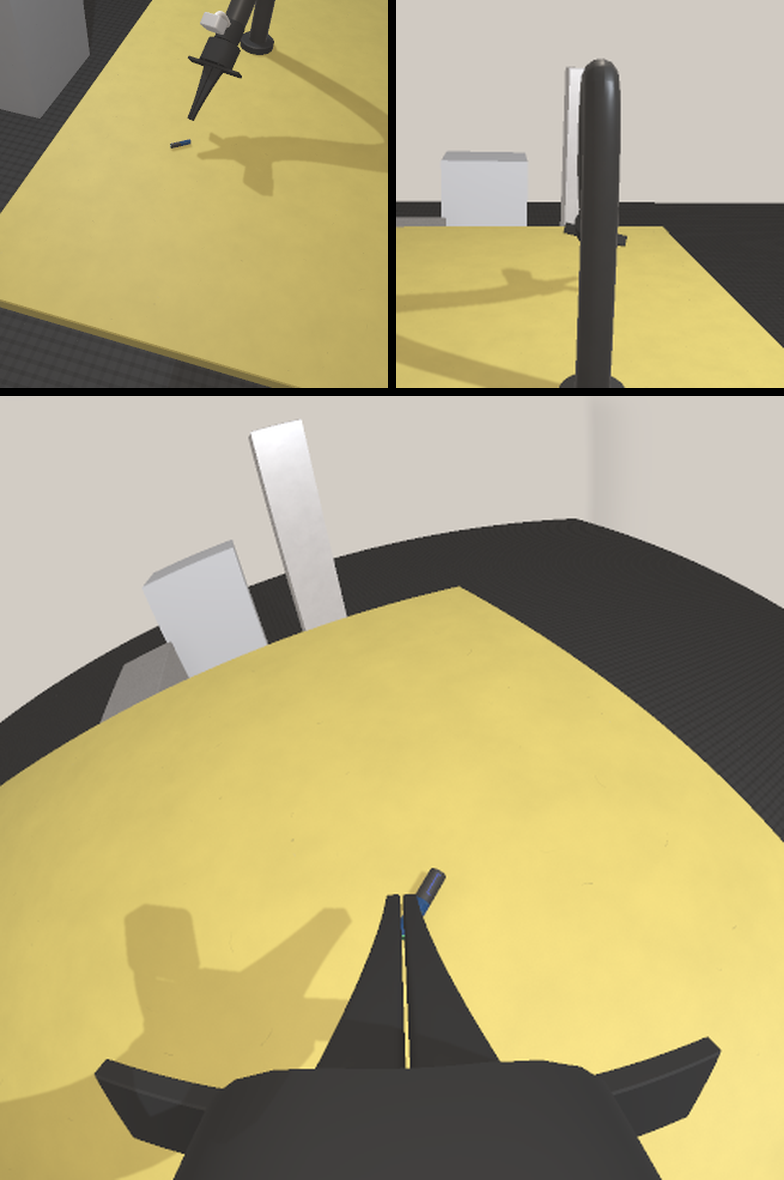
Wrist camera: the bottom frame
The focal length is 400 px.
Range to the battery at (429, 892)? Reply in plain English.
The depth is 8.5 inches.
Range to the surface at (304, 983)? Reply in plain English.
The depth is 7.9 inches.
Range to the surface at (570, 879)? Reply in plain English.
The depth is 8.5 inches.
Range to the surface at (513, 631)? Reply in plain English.
The depth is 16.3 inches.
Range to the surface at (371, 809)? Reply in plain English.
The depth is 10.8 inches.
Range to the surface at (160, 1015)? Reply in plain English.
The depth is 7.5 inches.
